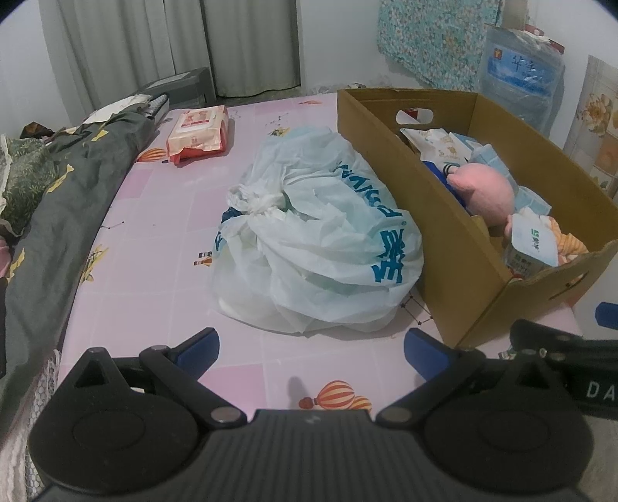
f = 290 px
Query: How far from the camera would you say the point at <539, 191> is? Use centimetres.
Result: 33.4
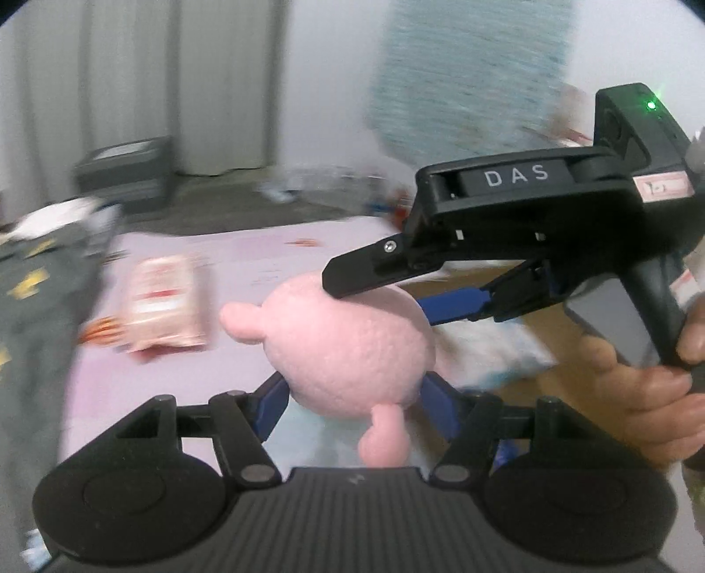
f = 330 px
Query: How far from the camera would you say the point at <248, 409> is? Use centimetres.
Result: 10.4
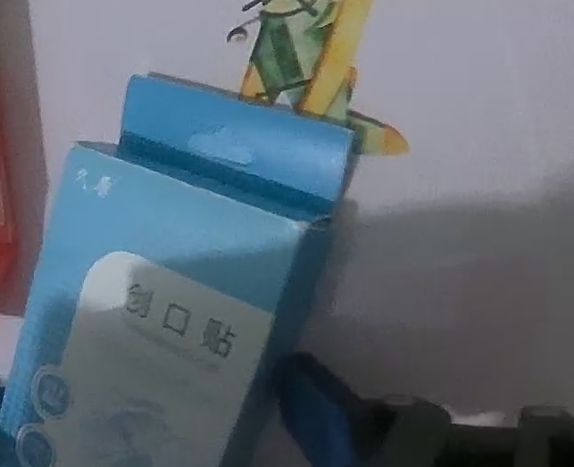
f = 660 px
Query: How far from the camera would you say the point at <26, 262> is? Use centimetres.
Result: 19.3
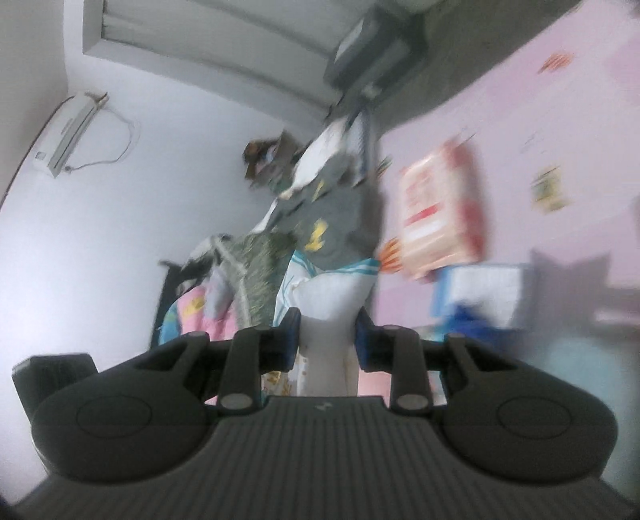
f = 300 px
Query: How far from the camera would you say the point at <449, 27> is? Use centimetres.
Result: 122.5
